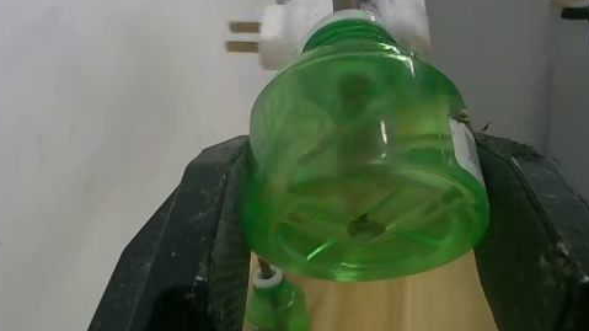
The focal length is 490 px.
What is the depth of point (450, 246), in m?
0.09
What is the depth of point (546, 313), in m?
0.06
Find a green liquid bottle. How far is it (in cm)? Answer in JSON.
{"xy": [368, 191], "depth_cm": 7.4}
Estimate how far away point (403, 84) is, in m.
0.08
